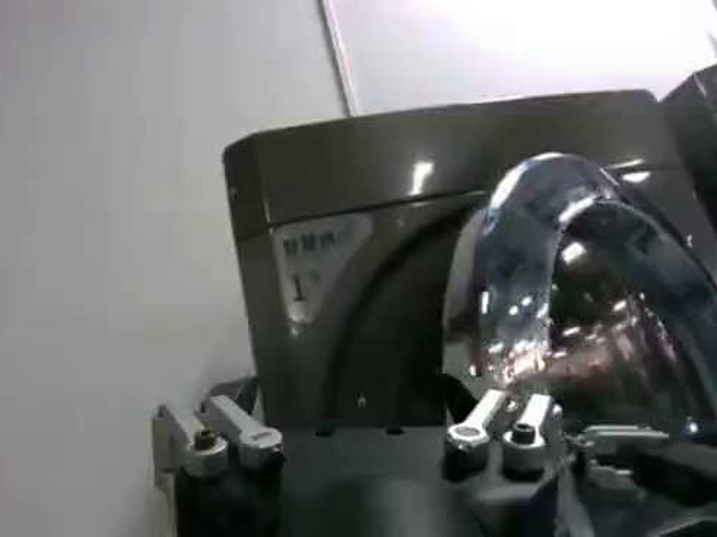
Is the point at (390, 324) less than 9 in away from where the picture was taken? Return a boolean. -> False
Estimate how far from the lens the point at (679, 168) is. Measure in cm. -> ~72 cm
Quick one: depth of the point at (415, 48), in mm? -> ~1741 mm
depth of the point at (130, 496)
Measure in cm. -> ~113 cm
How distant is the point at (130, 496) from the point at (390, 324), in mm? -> ~955 mm
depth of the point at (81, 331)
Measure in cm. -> ~122 cm
